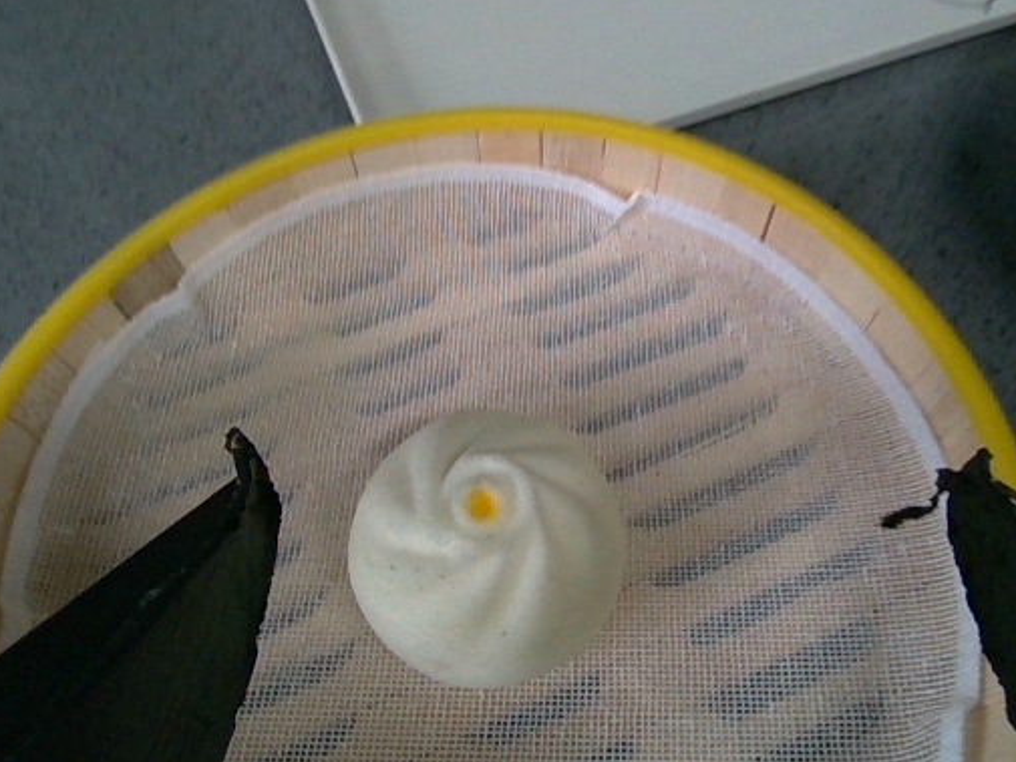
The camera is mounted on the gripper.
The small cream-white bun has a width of 5.4 centimeters.
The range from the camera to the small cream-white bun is 14.7 centimeters.
